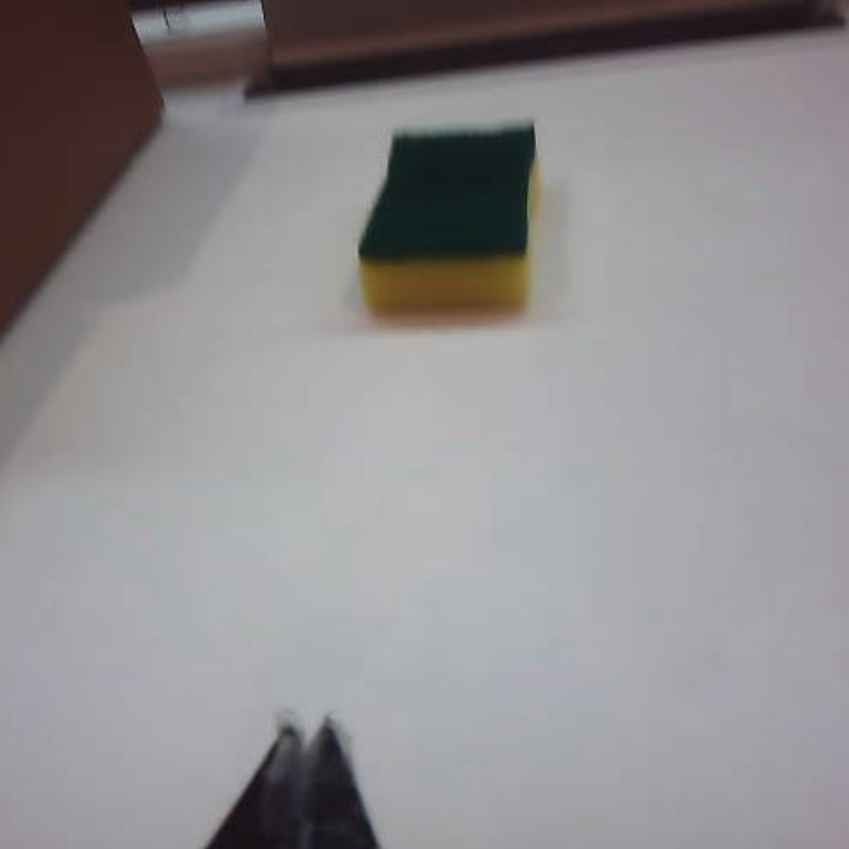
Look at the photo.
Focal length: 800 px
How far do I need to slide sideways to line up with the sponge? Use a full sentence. The lateral offset of the sponge from the gripper fingertips is 0.026 m right.
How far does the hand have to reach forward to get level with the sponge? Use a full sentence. Projected onto the approach axis, the distance from the fingertips to the sponge comes to 0.256 m.
